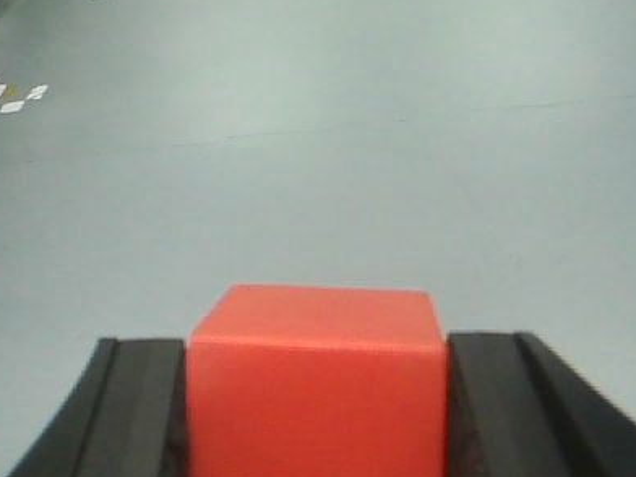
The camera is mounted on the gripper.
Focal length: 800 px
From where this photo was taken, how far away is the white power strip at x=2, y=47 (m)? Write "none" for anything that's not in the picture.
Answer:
none
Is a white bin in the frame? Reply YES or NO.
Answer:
NO
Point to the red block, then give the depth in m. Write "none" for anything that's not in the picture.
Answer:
x=312, y=435, 0.11 metres
